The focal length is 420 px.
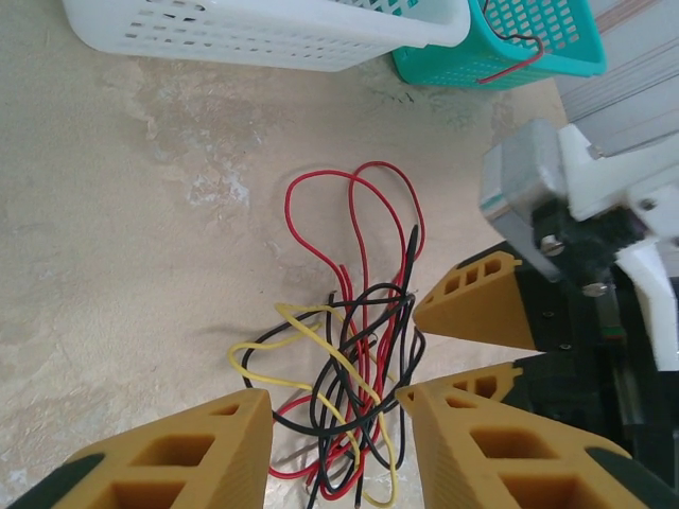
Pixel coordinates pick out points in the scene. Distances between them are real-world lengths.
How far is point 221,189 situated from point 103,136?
70 millimetres

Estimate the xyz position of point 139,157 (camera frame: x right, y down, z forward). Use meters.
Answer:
(-0.112, -0.054, 0.235)

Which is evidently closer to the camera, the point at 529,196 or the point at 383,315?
the point at 529,196

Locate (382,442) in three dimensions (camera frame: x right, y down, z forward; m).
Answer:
(0.033, 0.135, 0.292)

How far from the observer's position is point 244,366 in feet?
0.797

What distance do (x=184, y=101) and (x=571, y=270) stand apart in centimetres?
23.8

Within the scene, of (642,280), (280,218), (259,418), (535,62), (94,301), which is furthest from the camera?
(535,62)

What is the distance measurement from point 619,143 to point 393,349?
1.891 feet

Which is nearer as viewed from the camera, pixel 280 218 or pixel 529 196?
pixel 529 196

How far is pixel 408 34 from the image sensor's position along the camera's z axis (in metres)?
0.237

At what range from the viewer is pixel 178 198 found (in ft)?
0.798

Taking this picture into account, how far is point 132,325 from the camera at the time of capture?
8.43 inches

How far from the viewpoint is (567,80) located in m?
0.677

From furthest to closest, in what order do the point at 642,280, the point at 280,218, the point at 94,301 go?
1. the point at 280,218
2. the point at 94,301
3. the point at 642,280

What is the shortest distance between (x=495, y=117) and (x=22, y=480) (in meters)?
0.524

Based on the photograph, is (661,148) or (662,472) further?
(662,472)

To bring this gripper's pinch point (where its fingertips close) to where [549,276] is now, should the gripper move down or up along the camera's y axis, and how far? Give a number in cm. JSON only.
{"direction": "up", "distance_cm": 2.7}

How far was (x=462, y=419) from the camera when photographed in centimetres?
7.3

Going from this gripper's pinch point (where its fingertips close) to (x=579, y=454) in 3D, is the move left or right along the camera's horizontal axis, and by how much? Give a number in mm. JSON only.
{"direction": "right", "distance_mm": 36}

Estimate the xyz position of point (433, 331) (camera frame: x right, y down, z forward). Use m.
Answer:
(0.054, 0.043, 0.226)

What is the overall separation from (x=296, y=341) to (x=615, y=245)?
198 mm

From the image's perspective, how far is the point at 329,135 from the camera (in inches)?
12.84

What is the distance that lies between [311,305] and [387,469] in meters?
0.128

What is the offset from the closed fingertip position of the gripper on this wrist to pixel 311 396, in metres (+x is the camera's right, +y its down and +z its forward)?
(-0.016, 0.057, 0.167)

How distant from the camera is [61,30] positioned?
22.5 centimetres

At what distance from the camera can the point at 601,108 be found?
64.9 centimetres

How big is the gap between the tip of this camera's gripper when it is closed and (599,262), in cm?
8.1
